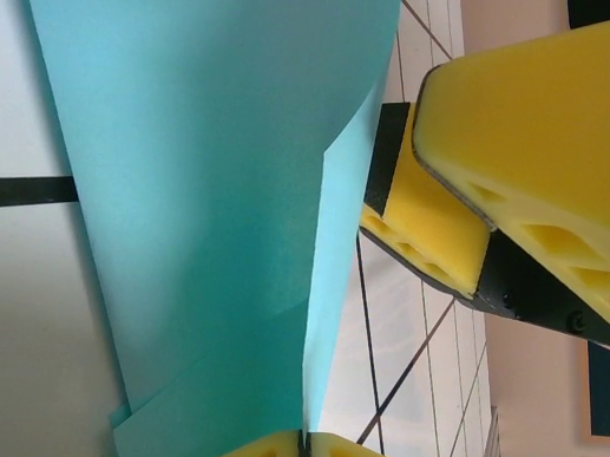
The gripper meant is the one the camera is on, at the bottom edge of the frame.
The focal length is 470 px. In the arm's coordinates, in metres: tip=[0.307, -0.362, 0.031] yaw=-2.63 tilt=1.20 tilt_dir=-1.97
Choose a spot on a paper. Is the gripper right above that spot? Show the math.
Paper: pixel (203, 109)
Spot straight below the gripper: (215, 446)
Error right in the image ≈ -0.034 m
Error up in the image ≈ 0.057 m
Image right, in the arm's axes = (cos(yaw), sin(yaw)) = (cos(-2.63), sin(-2.63)) = (-0.872, -0.490)
Image up, in the arm's axes = (-sin(yaw), cos(yaw)) = (0.490, -0.872)
Move = error right * image right + error up * image up = -0.034 * (-0.872, -0.490) + 0.057 * (0.490, -0.872) = (0.058, -0.033) m
New position = tip + move = (0.307, -0.362) + (0.058, -0.033) = (0.365, -0.395) m
Distance to move = sqrt(0.058^2 + (-0.033)^2) = 0.067 m
Lined up (within 0.02 m)? 0.067 >= 0.02, so no
